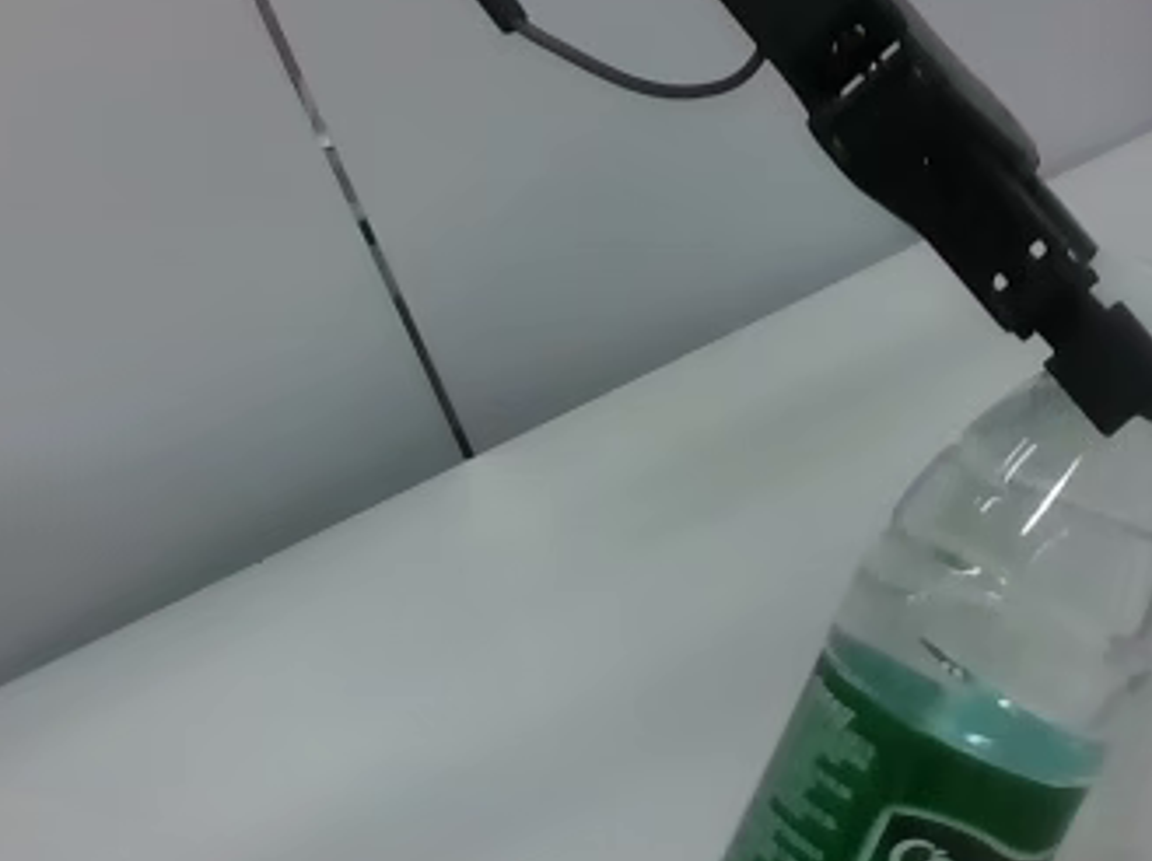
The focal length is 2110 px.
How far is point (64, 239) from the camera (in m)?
0.837
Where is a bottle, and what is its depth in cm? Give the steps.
Location: (985, 666)
Opposite edges: (807, 686), (1073, 811)
Size in the image = √((1073 - 807)² + (811 - 686)²) = 294 px
Real size ≈ 5.8 cm
Depth = focal length × real size / size in the image = 2110 × 5.8 / 294 = 41.6 cm
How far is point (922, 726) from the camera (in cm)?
40.9
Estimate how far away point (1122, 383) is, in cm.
40.4
